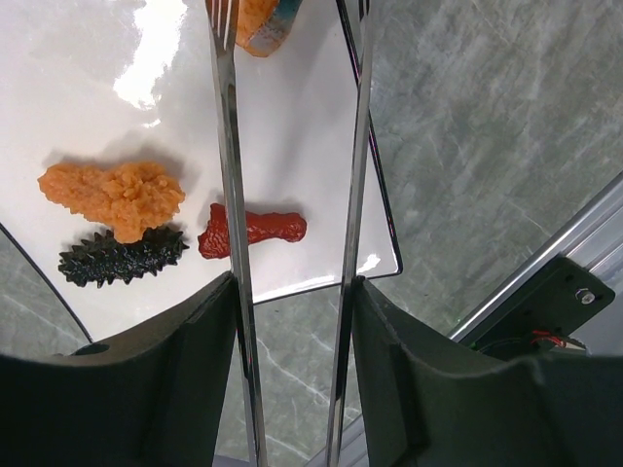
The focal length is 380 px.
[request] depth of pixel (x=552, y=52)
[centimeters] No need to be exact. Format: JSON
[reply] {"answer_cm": 20}
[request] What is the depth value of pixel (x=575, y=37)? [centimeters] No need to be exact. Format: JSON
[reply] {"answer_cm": 20}
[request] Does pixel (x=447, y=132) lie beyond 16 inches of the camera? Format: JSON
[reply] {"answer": false}
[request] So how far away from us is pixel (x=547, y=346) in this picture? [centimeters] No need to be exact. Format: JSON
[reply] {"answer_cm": 32}
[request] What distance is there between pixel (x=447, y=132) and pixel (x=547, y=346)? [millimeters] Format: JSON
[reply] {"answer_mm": 217}
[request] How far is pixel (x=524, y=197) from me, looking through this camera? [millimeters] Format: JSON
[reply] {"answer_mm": 253}
